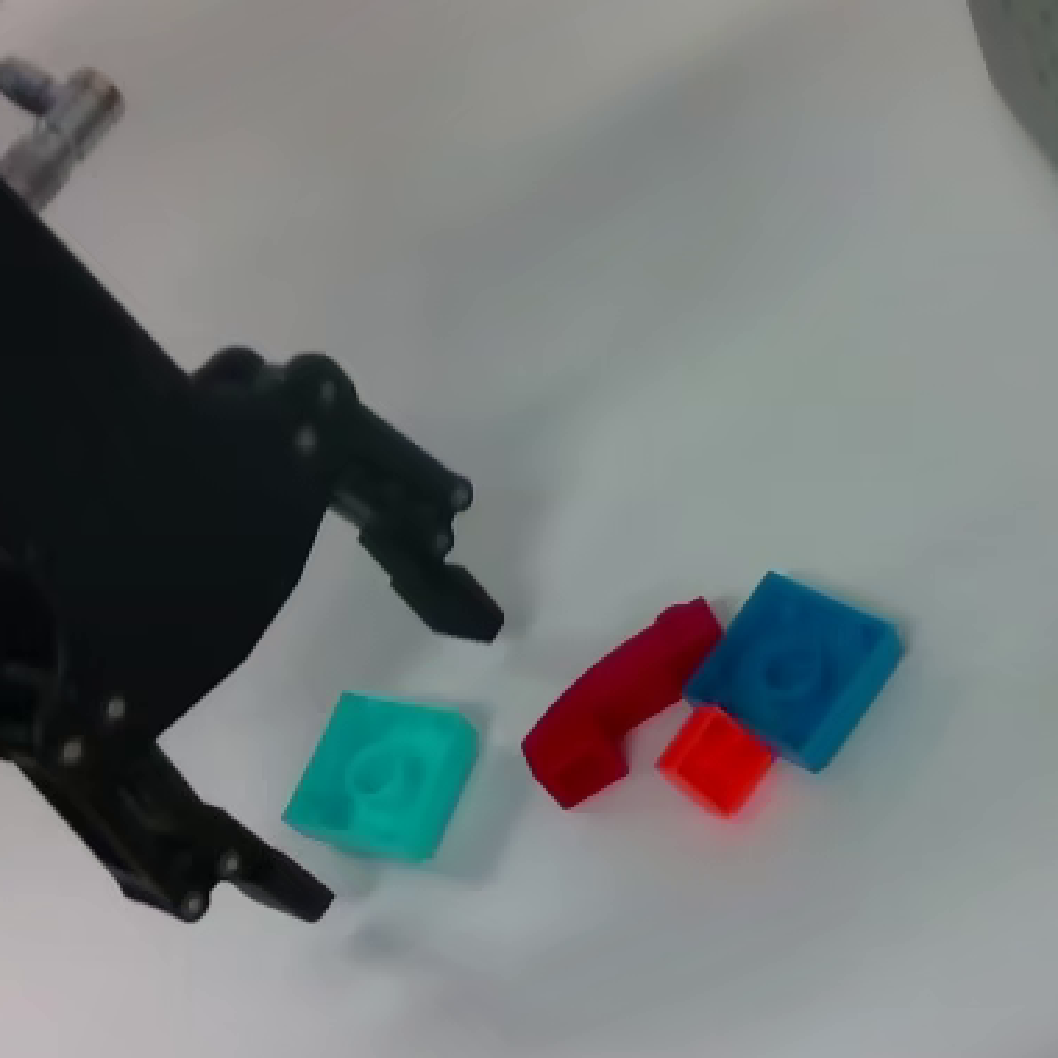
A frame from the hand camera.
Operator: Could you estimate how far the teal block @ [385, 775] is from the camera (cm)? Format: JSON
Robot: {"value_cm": 35.6}
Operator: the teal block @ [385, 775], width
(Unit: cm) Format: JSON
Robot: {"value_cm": 3.4}
